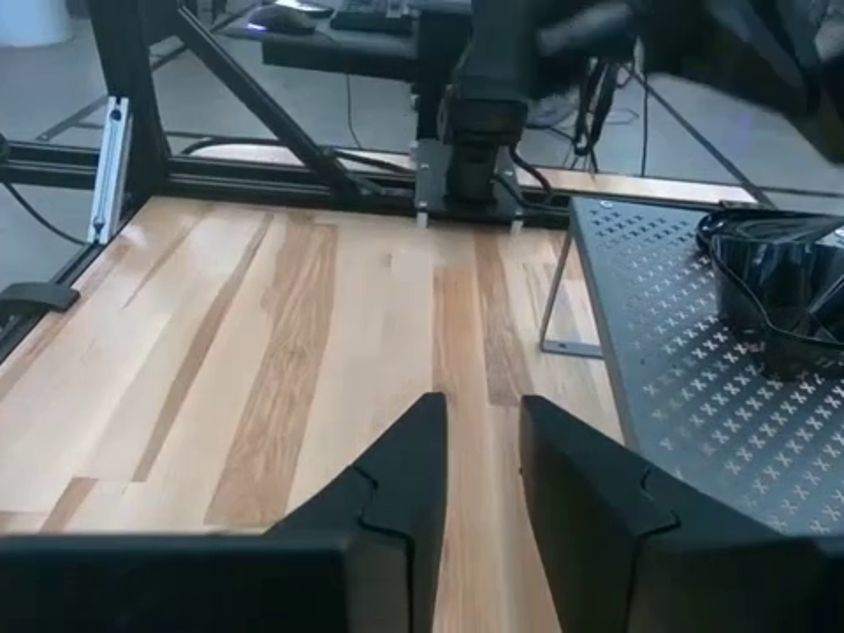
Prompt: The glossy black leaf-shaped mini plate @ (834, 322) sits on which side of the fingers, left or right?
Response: right

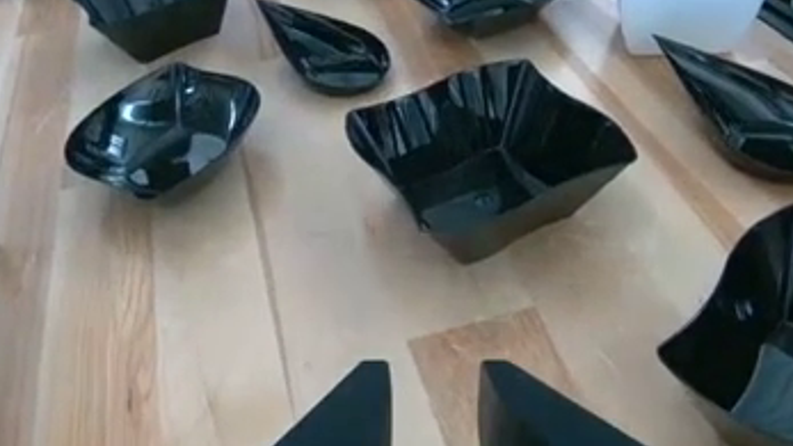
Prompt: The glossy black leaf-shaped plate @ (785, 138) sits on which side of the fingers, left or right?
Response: right

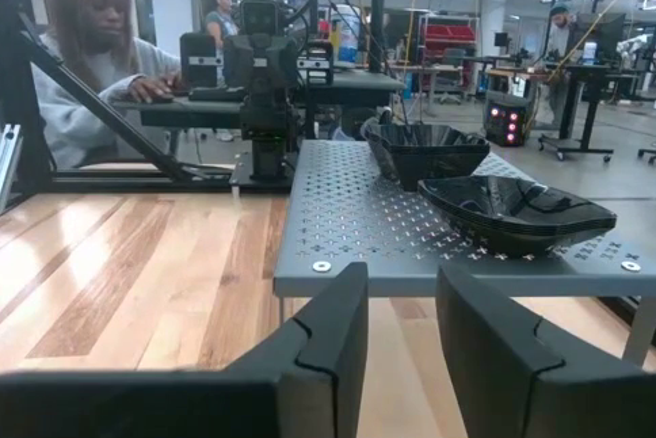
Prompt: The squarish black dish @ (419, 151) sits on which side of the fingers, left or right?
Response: right

